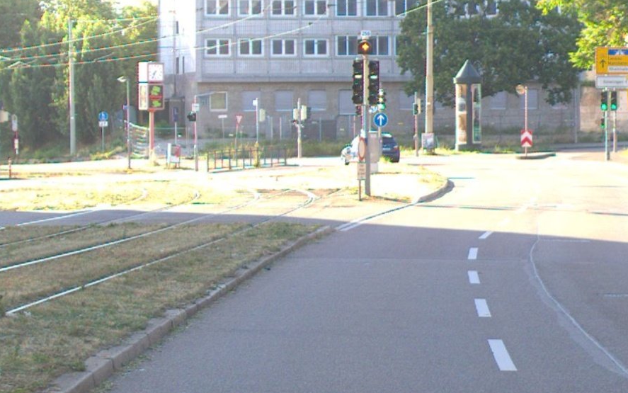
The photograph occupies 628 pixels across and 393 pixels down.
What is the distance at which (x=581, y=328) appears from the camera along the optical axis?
23190 mm

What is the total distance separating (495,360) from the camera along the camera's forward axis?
62.7 ft

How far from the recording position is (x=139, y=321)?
67.6 ft

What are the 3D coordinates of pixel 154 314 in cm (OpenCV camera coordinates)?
(-142, 104, 2162)

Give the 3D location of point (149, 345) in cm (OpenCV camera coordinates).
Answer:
(-127, 115, 1875)

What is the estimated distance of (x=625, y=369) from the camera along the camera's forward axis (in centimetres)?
1856

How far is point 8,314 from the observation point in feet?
68.0

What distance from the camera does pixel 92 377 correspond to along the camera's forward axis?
15.7 metres

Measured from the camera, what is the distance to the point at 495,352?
65.3 ft

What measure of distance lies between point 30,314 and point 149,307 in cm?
141

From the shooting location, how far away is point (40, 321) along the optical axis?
1971 cm

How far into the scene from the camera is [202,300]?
80.0 ft

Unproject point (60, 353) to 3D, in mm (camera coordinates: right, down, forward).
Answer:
(-1797, 1108, 17235)
